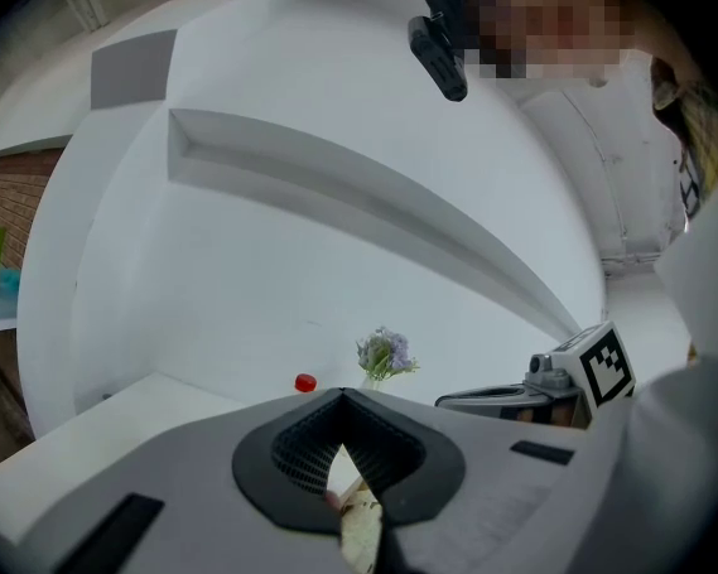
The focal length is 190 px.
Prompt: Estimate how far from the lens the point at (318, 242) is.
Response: 21.2 in

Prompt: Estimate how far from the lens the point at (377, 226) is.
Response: 23.9 in

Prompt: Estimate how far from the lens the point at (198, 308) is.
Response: 16.3 in

